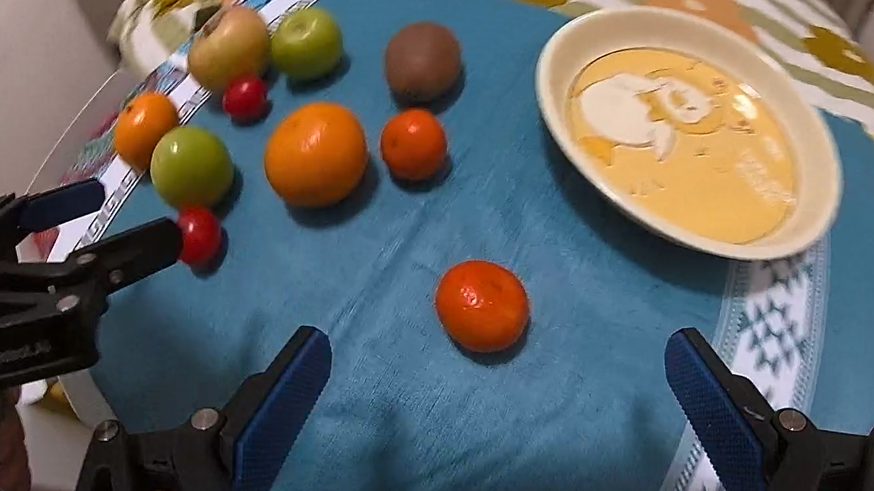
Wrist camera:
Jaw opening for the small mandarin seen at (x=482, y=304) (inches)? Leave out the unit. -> 1.4
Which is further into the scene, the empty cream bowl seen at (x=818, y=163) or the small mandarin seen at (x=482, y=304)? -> empty cream bowl
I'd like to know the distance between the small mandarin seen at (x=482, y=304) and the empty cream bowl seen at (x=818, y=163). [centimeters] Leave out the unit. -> 22.7
